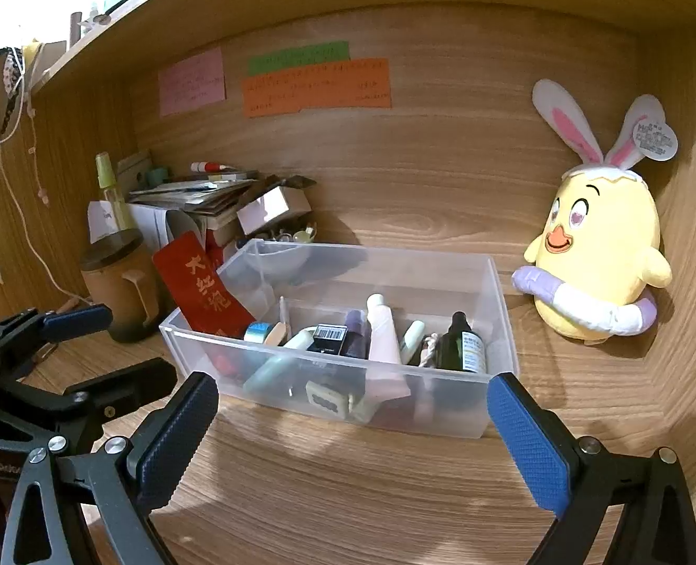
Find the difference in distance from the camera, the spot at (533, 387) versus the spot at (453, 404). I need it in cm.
5.0

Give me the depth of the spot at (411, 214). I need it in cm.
40.9

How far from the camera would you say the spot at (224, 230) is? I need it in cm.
39.8

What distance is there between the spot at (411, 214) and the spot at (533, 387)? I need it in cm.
26.0

